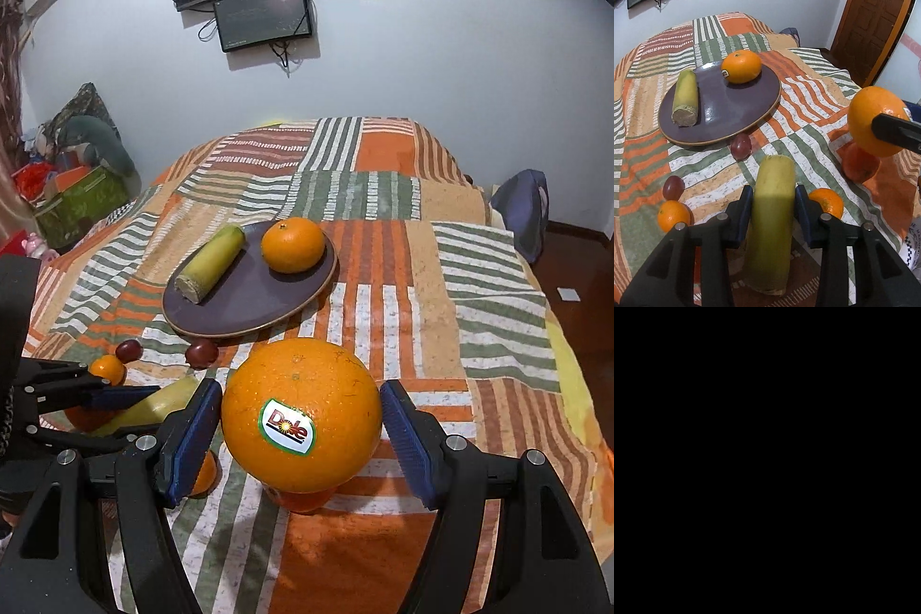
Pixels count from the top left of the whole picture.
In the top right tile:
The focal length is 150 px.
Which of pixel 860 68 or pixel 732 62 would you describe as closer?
pixel 732 62

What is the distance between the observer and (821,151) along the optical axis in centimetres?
15.7

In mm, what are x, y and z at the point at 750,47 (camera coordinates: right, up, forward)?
(-52, 302, 330)

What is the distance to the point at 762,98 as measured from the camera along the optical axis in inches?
7.39

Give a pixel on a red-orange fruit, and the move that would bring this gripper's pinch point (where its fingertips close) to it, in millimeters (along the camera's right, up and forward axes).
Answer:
[859,163], offset (83, 24, -9)

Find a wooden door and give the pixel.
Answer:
[869, 35]

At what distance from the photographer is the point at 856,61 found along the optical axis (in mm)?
1324

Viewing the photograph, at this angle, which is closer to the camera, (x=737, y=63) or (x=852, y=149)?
(x=852, y=149)

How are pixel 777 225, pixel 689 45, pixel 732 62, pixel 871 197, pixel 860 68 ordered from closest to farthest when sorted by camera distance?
pixel 777 225
pixel 871 197
pixel 732 62
pixel 689 45
pixel 860 68

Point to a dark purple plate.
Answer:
(736, 113)

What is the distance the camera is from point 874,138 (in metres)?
0.087

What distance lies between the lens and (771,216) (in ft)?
0.305

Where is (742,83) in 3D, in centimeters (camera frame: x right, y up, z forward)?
(-4.1, 10.9, 20.6)

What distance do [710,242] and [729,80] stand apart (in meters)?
0.208

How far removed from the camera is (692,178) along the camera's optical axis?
13.7cm

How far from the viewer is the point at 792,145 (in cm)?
15.6

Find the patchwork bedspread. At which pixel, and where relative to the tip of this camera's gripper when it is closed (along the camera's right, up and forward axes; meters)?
[810,94], offset (0.061, 0.129, 0.082)

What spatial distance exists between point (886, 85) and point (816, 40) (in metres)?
1.247

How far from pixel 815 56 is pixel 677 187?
1.398 ft

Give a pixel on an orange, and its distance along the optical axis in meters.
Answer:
[741, 66], 0.179 meters

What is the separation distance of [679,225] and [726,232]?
0.095 feet

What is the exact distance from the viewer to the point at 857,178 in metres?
0.129
